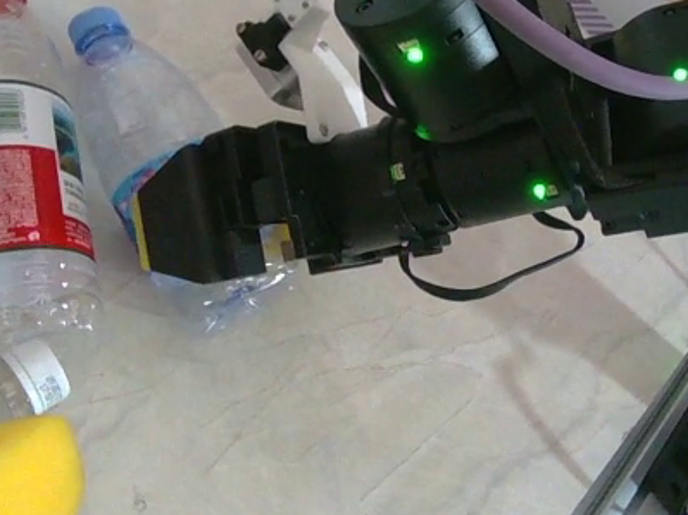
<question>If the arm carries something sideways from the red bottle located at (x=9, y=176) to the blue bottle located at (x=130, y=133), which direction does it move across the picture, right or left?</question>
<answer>right</answer>
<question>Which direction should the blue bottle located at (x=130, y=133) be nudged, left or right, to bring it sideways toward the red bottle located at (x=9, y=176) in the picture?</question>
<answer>left</answer>
